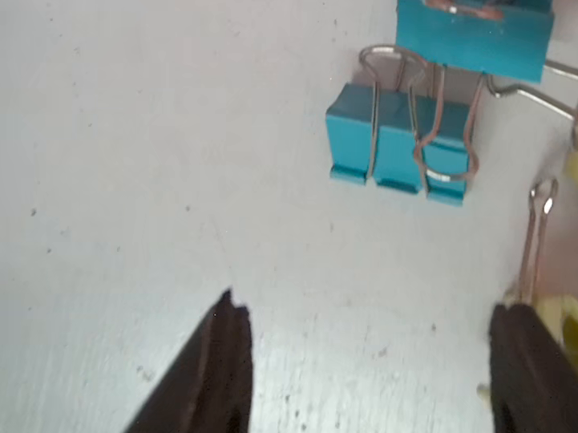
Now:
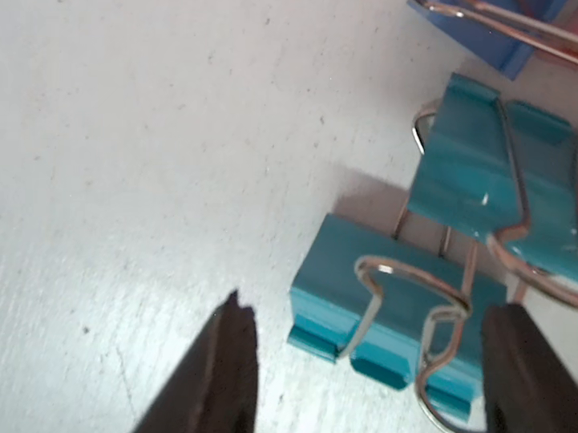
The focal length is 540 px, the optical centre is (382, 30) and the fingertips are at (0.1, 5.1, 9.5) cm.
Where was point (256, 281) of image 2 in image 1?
[303, 145]
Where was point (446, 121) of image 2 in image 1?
out of view
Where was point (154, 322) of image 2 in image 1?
[235, 192]
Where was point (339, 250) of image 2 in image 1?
[357, 99]
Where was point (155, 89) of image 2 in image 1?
[218, 25]
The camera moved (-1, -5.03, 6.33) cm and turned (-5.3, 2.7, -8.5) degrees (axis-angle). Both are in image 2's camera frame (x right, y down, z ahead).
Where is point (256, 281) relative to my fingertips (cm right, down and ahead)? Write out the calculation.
Match in image 1: (303, 145)
Lens distortion: small
Corrected for the turn = (303, 145) rotated by (5.3, -2.7, 8.5) degrees = (266, 80)
Shift in y = 80 - 281 = -201 px
Pixels from centre = 80 - 30 = 50 px
Depth = (focal length * move down - pixels from centre * move ahead) / shift = (540 * (-5.03) - 50 * 6.33) / (-201) = (-2716.2 - 316.5) / (-201) = -3032.7 / (-201) = 15.1 cm
Right of the camera ≈ -3.5 cm
Down from the camera ≈ 6.5 cm
From the fingertips = (right, down, depth) - fingertips = (-3.5, 6.5, 15.1) - (0.1, 5.1, 9.5) = (-3.6, 1.4, 5.6) cm
Between the fingers? no
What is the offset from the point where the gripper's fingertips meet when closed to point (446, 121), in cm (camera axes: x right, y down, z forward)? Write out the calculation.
Match in image 1: out of view, so can't triangulate
Depth by eye ≈ 12.3 cm
Right of the camera ≈ 1.5 cm
Down from the camera ≈ 1.9 cm
From the fingertips = (right, down, depth) - fingertips = (1.5, 1.9, 12.3) - (0.1, 5.1, 9.5) = (1.4, -3.2, 2.8) cm
Between the fingers? no
